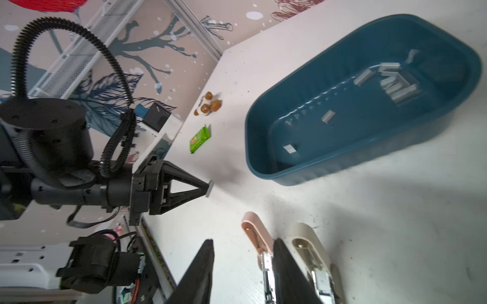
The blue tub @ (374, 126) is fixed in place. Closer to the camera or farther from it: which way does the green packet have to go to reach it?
closer

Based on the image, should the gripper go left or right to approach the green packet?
left

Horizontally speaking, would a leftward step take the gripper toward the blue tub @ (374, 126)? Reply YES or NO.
NO

